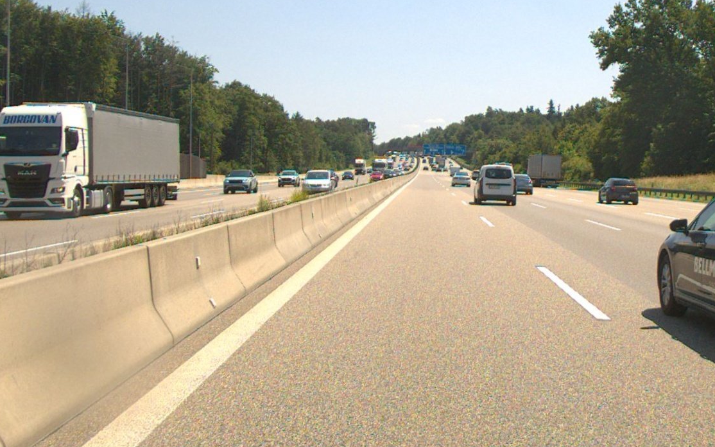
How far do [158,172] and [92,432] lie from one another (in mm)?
42711

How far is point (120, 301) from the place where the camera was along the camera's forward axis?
26.2 ft

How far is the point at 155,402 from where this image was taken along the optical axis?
22.6 ft

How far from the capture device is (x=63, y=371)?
21.6 feet

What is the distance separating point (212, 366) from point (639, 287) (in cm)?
741

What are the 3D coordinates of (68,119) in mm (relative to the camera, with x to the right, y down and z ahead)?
(-10223, -3541, 37691)

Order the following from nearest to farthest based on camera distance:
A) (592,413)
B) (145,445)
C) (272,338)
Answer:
(145,445) < (592,413) < (272,338)

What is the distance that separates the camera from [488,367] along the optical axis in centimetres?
805

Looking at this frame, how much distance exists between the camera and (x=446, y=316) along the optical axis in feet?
35.4

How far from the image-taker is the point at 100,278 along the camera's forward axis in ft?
24.8

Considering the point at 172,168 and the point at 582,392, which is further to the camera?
the point at 172,168

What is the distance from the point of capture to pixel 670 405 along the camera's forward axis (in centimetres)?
669

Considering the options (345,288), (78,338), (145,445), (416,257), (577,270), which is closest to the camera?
(145,445)

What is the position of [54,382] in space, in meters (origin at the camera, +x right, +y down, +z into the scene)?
(-1.78, 0.89, 6.36)

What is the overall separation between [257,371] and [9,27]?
212 feet

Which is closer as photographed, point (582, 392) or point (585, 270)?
point (582, 392)

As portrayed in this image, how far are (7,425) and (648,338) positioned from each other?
599 centimetres

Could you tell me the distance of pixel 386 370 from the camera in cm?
787

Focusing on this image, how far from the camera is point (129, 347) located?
779 cm

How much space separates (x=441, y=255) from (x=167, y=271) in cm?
939

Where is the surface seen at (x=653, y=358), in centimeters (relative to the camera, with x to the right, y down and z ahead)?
(239, 105, 830)

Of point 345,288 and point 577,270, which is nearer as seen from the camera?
point 345,288

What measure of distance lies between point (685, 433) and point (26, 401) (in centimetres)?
371
